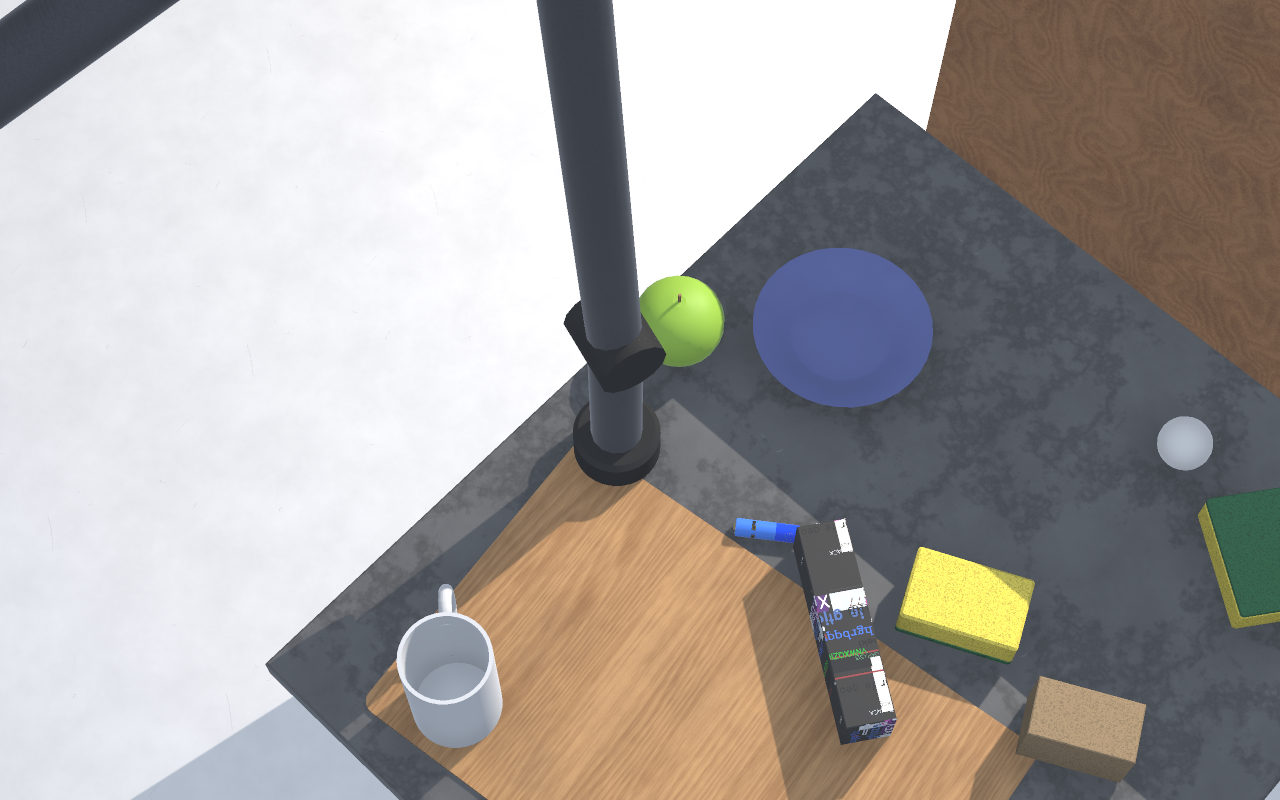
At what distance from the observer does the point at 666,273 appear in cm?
242.2

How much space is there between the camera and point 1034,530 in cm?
160.7

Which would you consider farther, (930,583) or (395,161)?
(395,161)

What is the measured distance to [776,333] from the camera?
167.0 centimetres

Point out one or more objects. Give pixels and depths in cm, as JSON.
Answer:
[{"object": "battery", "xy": [765, 530], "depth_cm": 159.2}, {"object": "ball", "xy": [1185, 443], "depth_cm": 159.5}]

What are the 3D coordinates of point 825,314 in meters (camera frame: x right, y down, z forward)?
(0.153, -0.070, 1.685)

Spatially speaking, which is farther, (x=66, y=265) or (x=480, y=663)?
(x=66, y=265)

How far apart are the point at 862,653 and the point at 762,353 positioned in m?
0.271

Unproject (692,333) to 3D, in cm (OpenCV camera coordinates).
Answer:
(4.1, -5.3, 161.5)

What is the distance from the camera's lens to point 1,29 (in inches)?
37.12

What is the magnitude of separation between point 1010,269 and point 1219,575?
309 millimetres

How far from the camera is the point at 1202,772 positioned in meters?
1.524

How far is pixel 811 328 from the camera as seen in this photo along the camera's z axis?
5.510 ft

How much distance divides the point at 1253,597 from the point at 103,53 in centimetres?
98.3

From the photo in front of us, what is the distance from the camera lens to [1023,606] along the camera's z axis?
5.059ft

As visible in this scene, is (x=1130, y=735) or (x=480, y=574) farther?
(x=480, y=574)

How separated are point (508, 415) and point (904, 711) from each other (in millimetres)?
900

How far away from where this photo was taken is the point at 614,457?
1593mm
